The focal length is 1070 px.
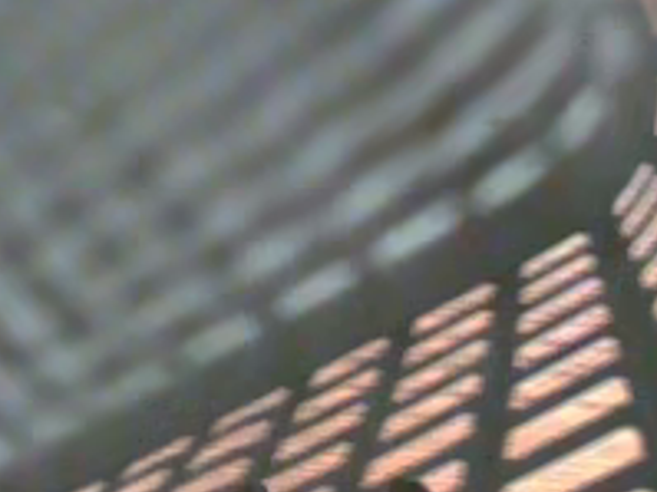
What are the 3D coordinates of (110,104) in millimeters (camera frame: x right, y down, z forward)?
(-75, -49, 366)

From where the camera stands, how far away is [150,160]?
366mm

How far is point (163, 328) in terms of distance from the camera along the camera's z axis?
1.228 ft

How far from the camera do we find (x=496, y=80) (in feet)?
1.084

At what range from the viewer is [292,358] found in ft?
1.188

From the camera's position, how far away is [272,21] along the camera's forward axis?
1.141 ft

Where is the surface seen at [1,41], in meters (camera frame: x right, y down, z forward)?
(-0.115, -0.072, 0.372)

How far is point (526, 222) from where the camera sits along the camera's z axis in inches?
13.14

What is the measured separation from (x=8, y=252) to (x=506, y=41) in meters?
0.190

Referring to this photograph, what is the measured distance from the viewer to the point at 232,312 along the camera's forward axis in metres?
0.366

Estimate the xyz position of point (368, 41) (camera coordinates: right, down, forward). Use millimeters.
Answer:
(13, -66, 340)

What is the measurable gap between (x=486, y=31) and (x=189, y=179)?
11.1cm

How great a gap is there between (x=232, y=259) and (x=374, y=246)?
0.050 m

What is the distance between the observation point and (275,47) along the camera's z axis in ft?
1.144

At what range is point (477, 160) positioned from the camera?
1.101ft

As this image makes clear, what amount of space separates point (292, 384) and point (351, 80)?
0.102 m
